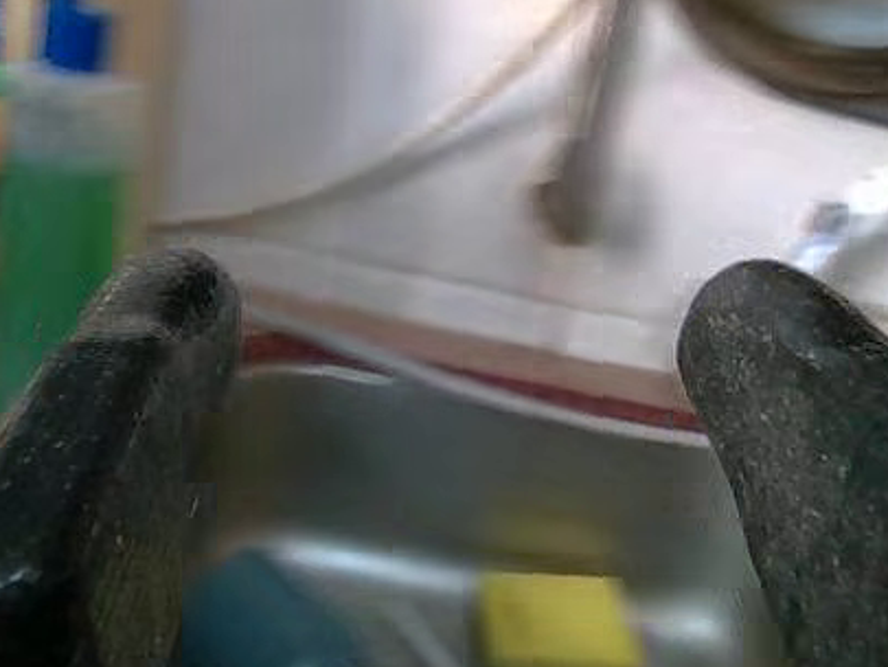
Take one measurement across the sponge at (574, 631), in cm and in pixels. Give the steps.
Real size ≈ 10.7 cm
Endpoints: (469, 625), (638, 635)
Apparent size = sqrt((638 - 469)^2 + (635 - 625)^2) = 169 px
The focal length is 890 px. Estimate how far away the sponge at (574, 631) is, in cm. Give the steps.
Distance = focal length * real size / apparent size = 890 * 10.7 / 169 = 56.3 cm
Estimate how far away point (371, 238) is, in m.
0.642
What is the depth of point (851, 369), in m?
0.076
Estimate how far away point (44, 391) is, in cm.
7.1
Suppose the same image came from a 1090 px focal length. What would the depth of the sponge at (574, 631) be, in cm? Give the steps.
Distance = focal length * real size / apparent size = 1090 * 10.7 / 169 = 69.0 cm
